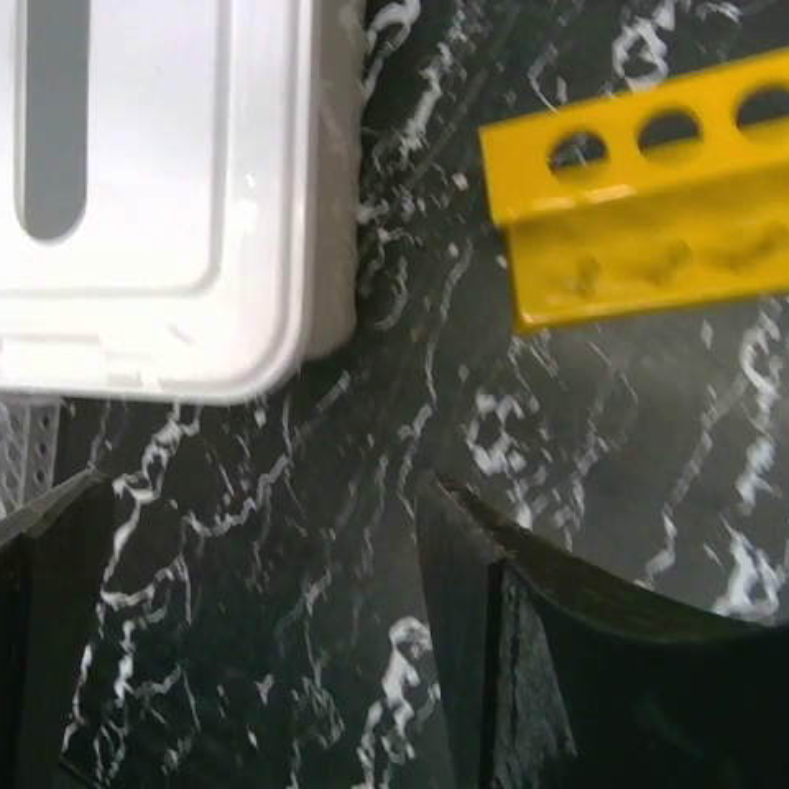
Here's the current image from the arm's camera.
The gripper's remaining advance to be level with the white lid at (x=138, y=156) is 0.16 m.
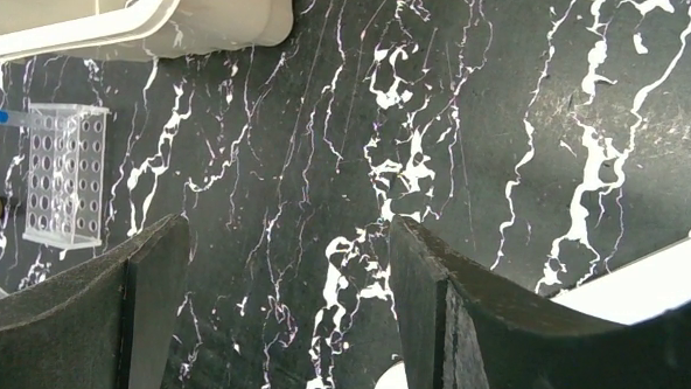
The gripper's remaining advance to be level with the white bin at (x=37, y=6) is 0.26 m.
